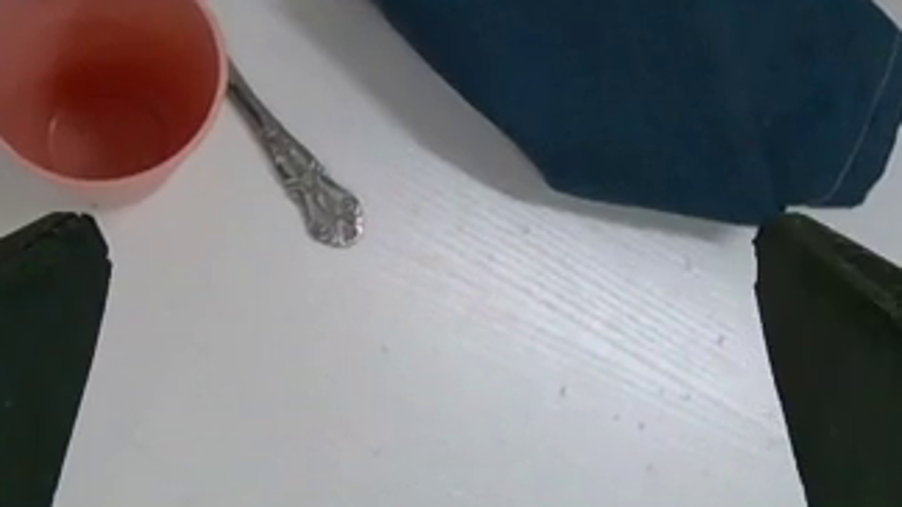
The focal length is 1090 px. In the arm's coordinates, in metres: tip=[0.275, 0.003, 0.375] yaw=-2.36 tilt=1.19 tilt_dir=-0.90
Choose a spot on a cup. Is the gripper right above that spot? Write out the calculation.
Cup: at (96, 73)
Going straight down, the gripper lands at: (235, 375)
Gap right in the image ≈ -0.068 m
Gap up in the image ≈ 0.127 m
Image right, in the arm's axes = (cos(yaw), sin(yaw)) = (cos(-2.36), sin(-2.36)) = (-0.710, -0.704)
Image up, in the arm's axes = (-sin(yaw), cos(yaw)) = (0.704, -0.710)
Move = gap right × image right + gap up × image up = -0.068 × (-0.710, -0.704) + 0.127 × (0.704, -0.710) = (0.138, -0.042) m
Target = tip + move = (0.275, 0.003) + (0.138, -0.042) = (0.413, -0.039) m
Distance to move = √(0.138² + (-0.042)²) = 0.144 m
Lined up (within 0.02 m)? 0.144 ≥ 0.02, so no
